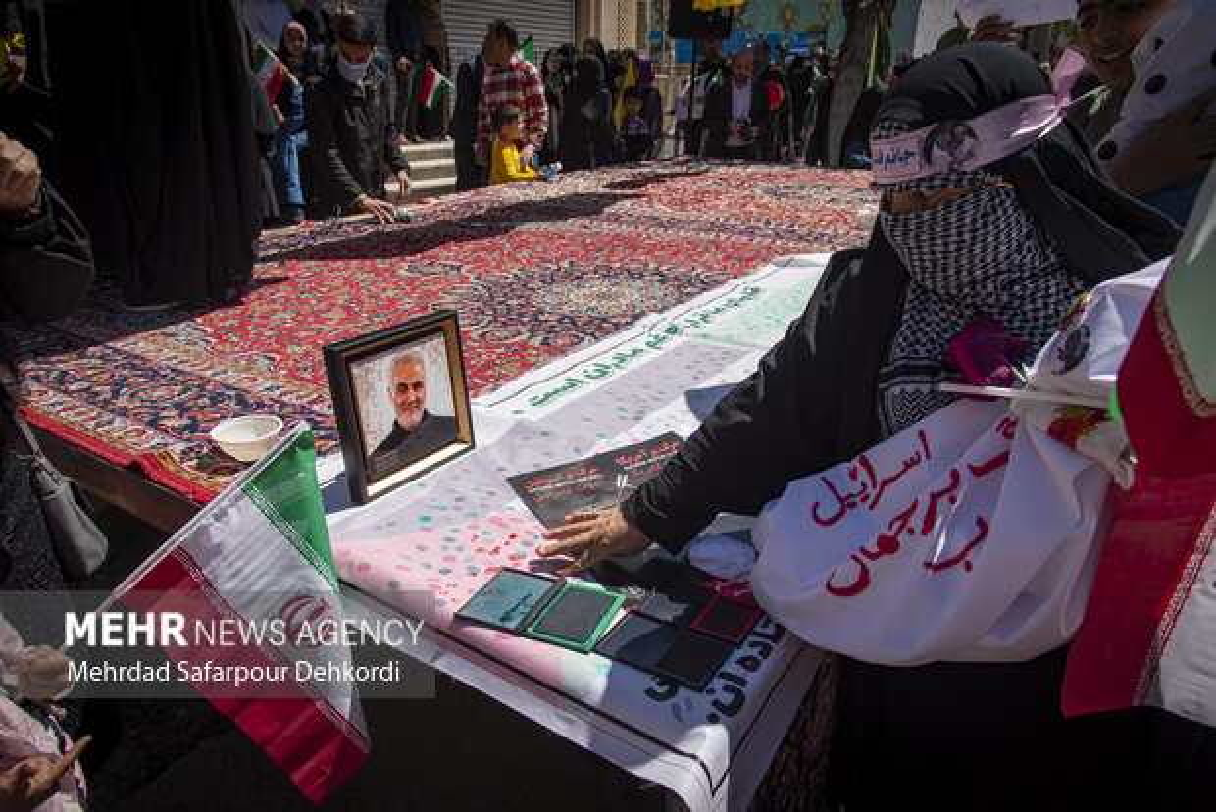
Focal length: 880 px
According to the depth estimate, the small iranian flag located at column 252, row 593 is 1.07 m from the camera.
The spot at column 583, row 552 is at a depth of 1.32 m.
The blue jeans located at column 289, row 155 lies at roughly 4.88 m from the camera.
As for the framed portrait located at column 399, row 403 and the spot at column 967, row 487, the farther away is the framed portrait located at column 399, row 403.
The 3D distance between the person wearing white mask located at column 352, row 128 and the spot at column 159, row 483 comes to 2.60 m.
